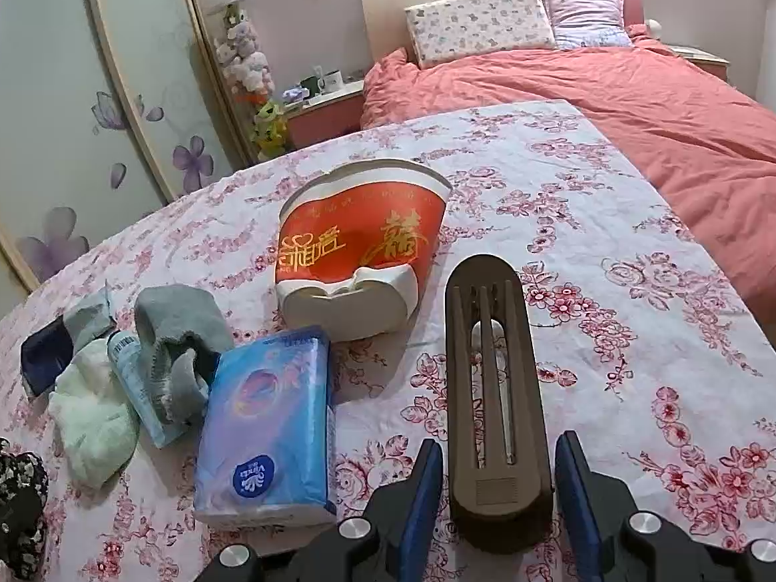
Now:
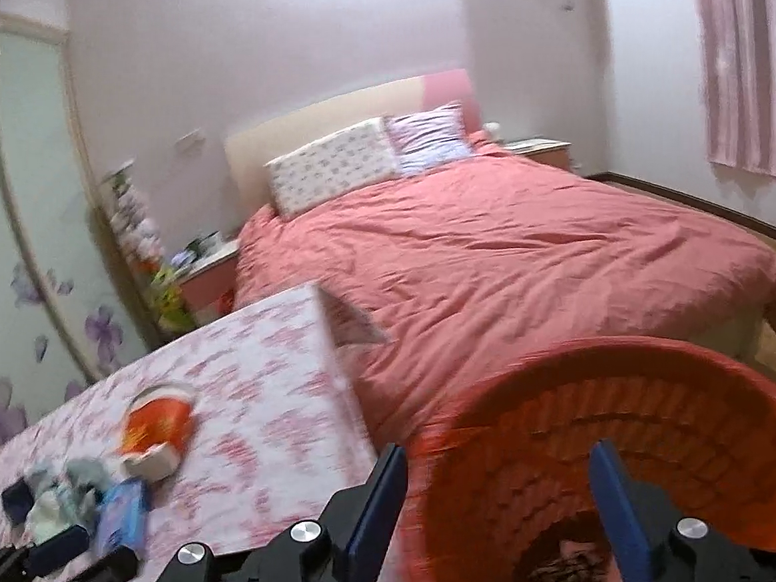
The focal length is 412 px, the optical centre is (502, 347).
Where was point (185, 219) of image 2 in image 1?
[301, 56]
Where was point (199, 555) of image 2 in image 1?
on the gripper
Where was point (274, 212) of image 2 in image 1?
[408, 58]
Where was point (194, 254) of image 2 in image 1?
[308, 91]
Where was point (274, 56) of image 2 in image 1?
out of view
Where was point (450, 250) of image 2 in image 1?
[630, 129]
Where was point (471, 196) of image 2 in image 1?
[640, 83]
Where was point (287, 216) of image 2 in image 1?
[423, 63]
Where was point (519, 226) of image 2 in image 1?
[702, 127]
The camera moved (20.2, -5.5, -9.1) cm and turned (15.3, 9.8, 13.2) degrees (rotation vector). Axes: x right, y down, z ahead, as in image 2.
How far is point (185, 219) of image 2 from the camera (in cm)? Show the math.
In image 1: (301, 56)
Lens distortion: too large to triangulate
Depth by eye ≈ 171.5 cm
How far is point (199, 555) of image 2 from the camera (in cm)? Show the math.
In image 1: it moves with the camera, so can't triangulate
Depth by eye ≈ 5.7 cm
